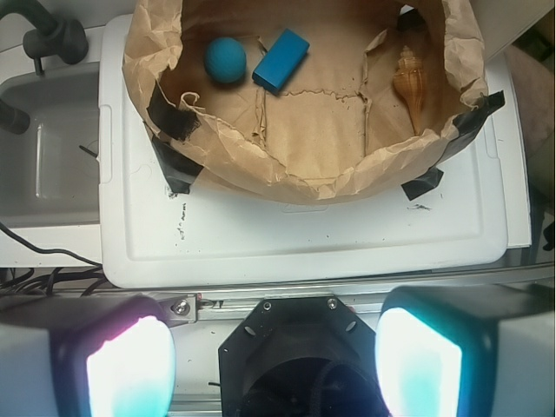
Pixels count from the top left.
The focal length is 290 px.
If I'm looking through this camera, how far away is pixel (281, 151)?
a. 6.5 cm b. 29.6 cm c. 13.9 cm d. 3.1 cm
b

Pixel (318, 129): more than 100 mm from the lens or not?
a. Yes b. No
a

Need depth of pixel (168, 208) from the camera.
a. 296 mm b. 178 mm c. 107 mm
a

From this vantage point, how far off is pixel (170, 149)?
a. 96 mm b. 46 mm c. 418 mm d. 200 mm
d

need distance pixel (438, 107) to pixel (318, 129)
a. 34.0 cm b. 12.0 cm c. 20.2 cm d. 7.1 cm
b

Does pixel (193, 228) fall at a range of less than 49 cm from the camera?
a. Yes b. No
a

